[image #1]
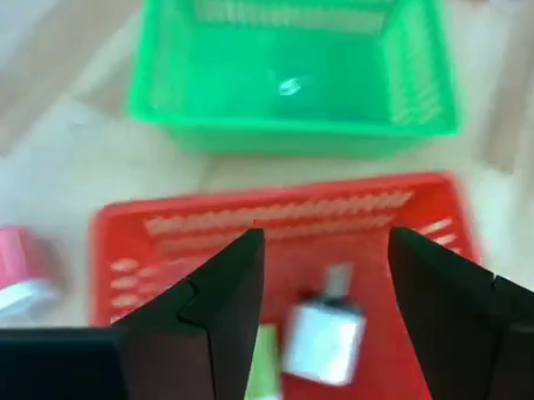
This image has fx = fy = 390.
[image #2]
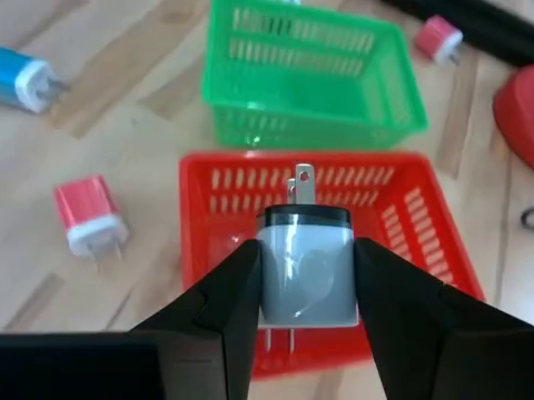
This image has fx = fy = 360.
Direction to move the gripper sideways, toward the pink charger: right.
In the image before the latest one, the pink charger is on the left.
